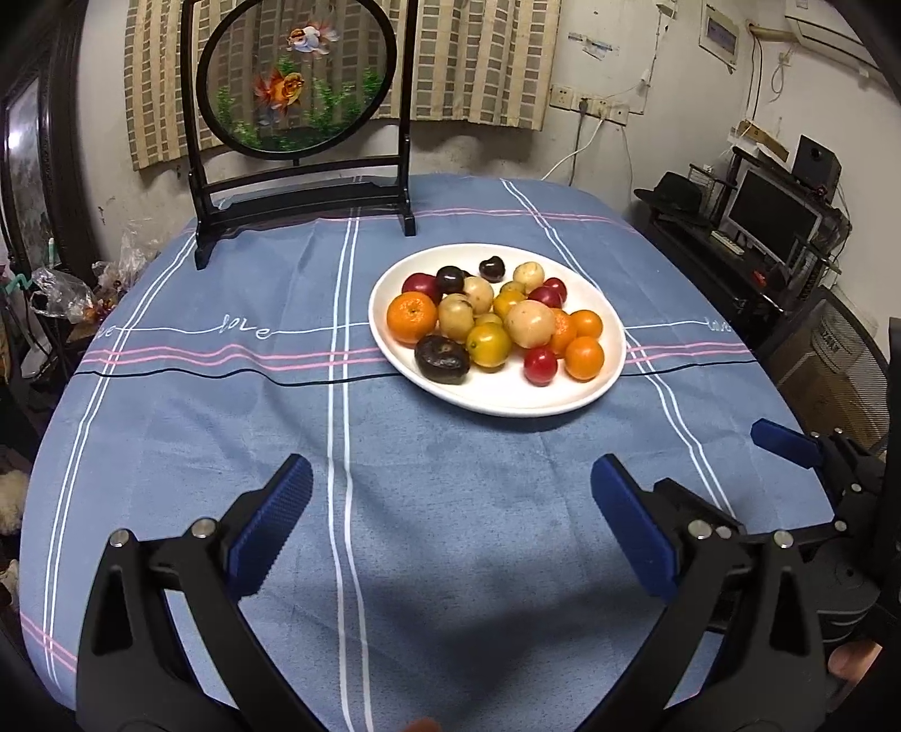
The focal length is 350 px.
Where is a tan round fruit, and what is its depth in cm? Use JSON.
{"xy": [530, 321], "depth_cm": 29.6}
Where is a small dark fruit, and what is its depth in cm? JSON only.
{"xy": [442, 359], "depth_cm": 28.3}
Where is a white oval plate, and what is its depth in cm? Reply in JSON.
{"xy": [502, 392], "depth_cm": 29.5}
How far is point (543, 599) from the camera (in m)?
0.179
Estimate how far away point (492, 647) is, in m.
0.155
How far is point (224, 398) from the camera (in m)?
0.255
